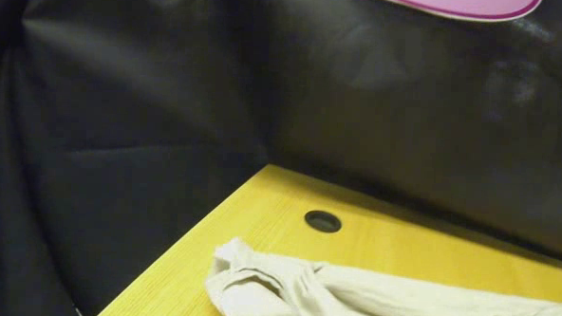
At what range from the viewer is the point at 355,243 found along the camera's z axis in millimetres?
381

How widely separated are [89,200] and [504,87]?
657 mm

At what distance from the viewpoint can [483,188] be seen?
0.383 metres

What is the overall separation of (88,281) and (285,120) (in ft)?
1.825

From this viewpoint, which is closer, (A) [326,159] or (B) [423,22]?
(B) [423,22]

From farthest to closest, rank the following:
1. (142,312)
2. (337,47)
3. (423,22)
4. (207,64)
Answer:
(207,64), (337,47), (423,22), (142,312)

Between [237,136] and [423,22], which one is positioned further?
[237,136]

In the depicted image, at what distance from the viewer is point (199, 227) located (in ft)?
1.186

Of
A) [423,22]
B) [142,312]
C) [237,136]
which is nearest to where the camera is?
[142,312]

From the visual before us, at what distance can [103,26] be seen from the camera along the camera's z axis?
34.3 cm

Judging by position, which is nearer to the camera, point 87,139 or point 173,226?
point 87,139

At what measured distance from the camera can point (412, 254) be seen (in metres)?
0.373

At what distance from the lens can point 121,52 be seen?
14.77 inches

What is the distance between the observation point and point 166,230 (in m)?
0.545

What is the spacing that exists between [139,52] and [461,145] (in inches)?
18.75

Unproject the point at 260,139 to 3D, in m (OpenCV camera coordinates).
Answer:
(-0.035, -0.036, 0.519)

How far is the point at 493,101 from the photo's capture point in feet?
1.027

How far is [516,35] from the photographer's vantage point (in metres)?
0.256

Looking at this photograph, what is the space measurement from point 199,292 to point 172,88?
330mm

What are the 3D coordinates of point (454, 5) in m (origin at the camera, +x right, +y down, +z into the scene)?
(0.187, -0.215, 0.271)

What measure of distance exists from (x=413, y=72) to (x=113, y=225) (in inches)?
21.85

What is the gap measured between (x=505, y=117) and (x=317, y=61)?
25.9cm

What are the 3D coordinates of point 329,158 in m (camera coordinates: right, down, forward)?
(0.077, 0.001, 0.480)
